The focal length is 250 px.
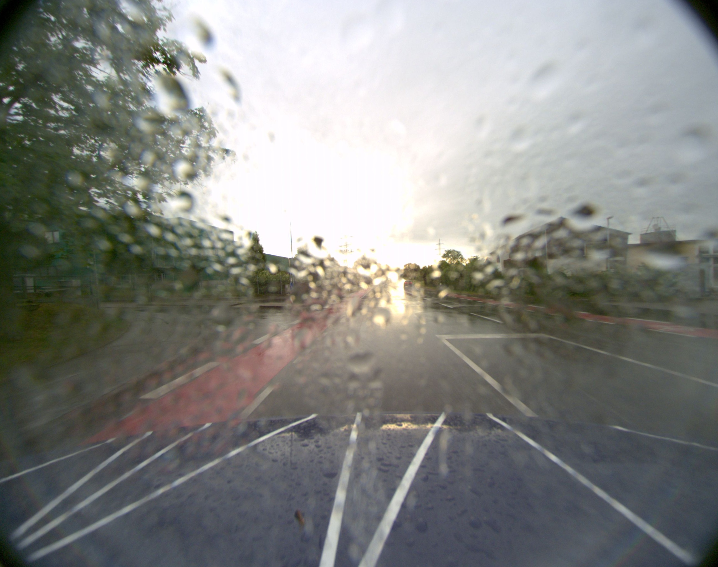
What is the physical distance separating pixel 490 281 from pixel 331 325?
21550mm

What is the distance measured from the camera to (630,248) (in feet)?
89.3

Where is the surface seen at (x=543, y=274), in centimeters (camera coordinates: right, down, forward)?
(1567, -103, 2161)

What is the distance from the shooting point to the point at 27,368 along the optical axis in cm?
471

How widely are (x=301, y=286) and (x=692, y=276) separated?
112 ft

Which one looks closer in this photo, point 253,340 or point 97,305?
point 253,340

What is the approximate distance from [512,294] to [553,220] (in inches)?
558

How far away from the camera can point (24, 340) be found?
244 inches

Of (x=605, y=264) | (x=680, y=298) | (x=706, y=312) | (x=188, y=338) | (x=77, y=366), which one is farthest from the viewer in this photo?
(x=605, y=264)

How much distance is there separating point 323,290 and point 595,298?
27911mm

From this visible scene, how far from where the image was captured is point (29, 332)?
22.5 feet

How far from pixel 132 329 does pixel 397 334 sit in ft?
29.6

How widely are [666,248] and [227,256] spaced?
51182 mm

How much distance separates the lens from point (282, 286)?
93.2 ft

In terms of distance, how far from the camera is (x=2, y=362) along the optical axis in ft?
16.1

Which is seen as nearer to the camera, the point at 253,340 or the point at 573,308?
the point at 253,340

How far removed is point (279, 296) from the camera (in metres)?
27.3

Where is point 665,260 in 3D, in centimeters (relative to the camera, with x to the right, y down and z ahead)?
(3225, -275, 2663)

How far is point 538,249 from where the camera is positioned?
3438 cm

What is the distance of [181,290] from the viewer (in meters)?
26.9

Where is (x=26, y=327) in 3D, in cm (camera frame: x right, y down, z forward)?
(-921, 115, 695)

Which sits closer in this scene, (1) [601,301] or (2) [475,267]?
(1) [601,301]

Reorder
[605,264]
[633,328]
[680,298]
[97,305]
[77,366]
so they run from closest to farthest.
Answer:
[77,366] < [633,328] < [97,305] < [680,298] < [605,264]
